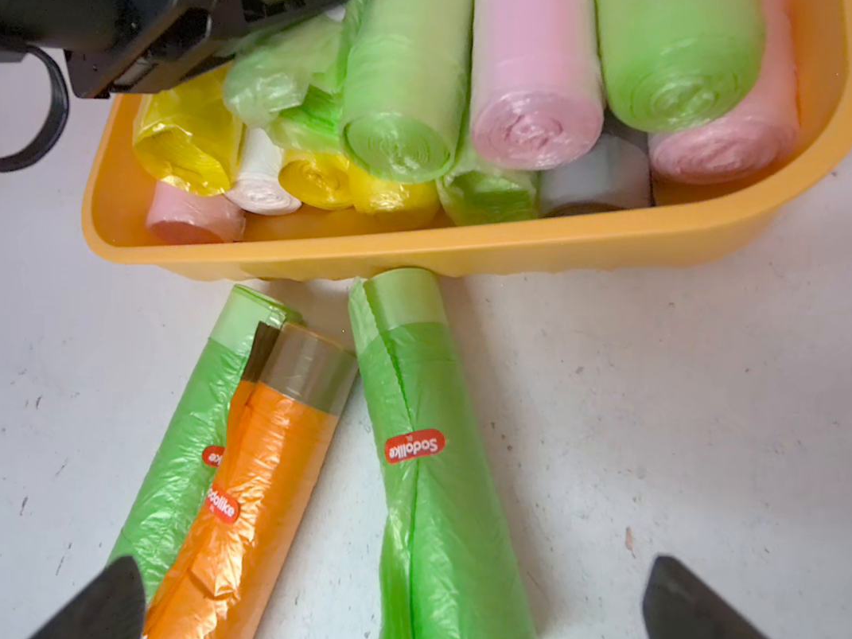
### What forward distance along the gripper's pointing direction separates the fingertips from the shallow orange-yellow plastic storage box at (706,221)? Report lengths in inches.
The shallow orange-yellow plastic storage box at (706,221) is 3.5 in ahead.

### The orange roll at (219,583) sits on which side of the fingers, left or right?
Left, as far as I can tell.

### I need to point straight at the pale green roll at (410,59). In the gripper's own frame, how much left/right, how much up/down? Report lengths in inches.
The alignment correction needed for the pale green roll at (410,59) in the gripper's frame is 0.2 in to the right and 2.7 in up.

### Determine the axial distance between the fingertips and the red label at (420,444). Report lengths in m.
Around 0.097 m to go.

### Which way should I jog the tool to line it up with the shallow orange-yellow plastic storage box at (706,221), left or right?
From what I can see, right.

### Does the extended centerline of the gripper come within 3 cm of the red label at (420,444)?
Nope.

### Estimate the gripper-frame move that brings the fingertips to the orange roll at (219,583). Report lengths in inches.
The TCP reaches the orange roll at (219,583) after a tool-frame translation of 2.9 in to the left, 4.7 in down and 3.4 in forward.

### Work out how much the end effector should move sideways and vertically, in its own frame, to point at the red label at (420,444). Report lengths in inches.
To line the gripper up with the red label at (420,444) in its own frame, it should move 0.4 in to the right and 2.2 in down.

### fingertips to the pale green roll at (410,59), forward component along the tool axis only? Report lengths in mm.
158 mm or so.

